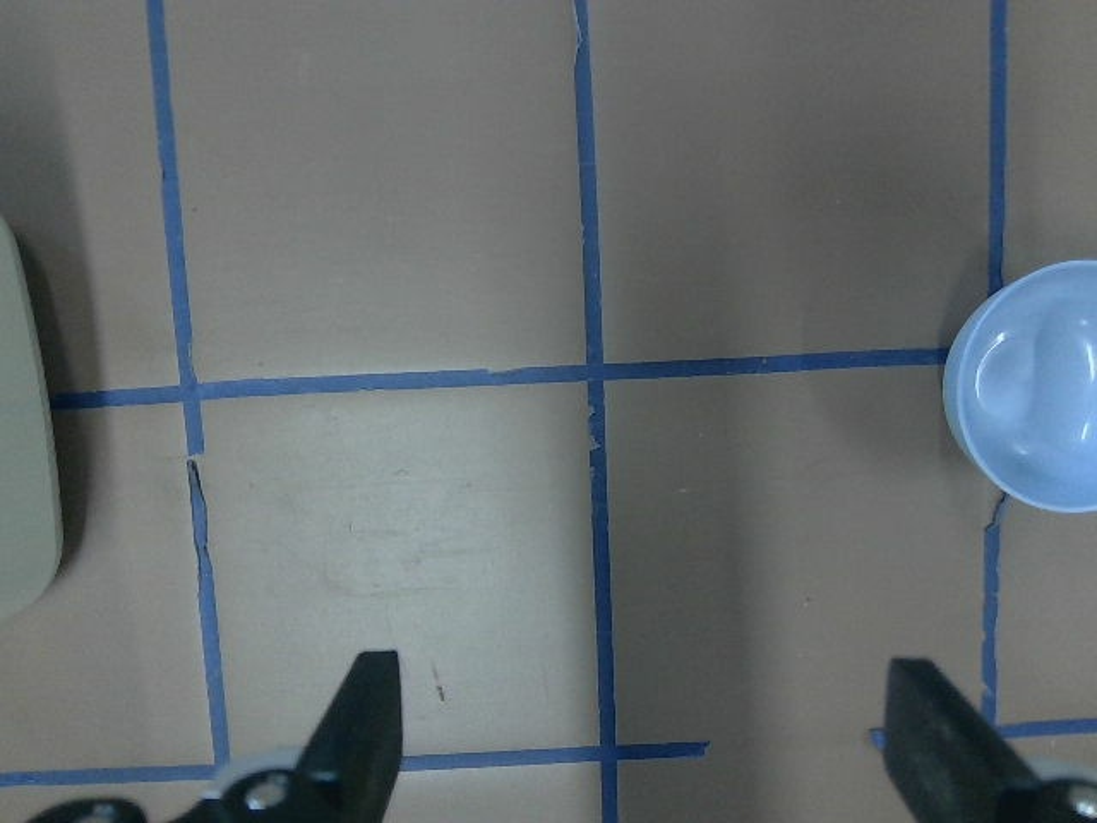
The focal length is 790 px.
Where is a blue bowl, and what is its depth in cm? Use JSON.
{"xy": [1022, 359], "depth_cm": 46.7}
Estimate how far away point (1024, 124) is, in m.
0.46
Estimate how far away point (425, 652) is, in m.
0.49
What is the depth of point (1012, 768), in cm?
11.0
